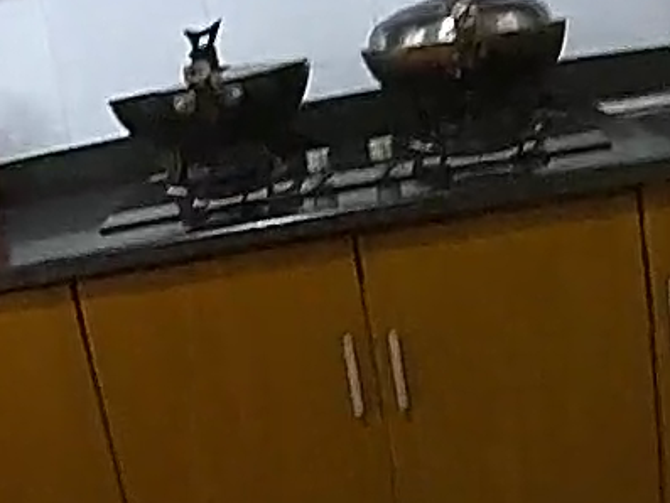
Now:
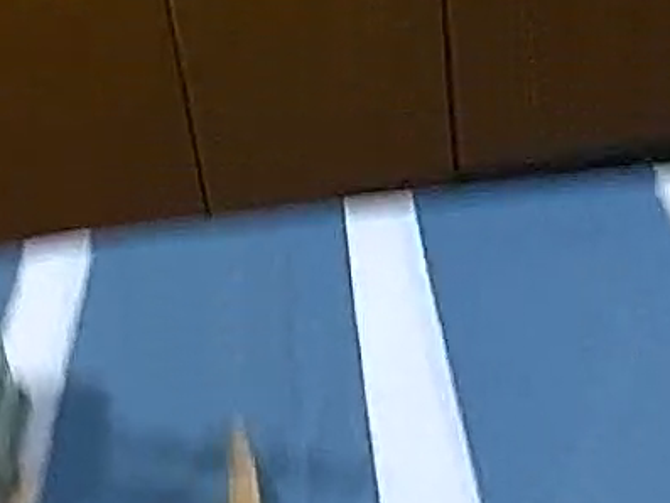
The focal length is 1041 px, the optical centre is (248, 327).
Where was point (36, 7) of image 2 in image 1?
[258, 453]
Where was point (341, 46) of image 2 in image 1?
[559, 498]
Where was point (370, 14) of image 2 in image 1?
[588, 467]
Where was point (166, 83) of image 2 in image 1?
out of view
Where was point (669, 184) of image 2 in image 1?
out of view
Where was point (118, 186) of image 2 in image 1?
out of view
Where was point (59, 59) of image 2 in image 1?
out of view
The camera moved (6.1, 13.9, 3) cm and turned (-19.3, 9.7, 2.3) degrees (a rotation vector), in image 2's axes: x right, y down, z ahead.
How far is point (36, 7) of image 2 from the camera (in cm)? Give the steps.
In image 1: (258, 453)
Lens distortion: too large to triangulate
Depth ≈ 136.9 cm
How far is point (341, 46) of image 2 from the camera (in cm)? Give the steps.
In image 1: (559, 498)
Lens distortion: too large to triangulate
Depth ≈ 143.5 cm
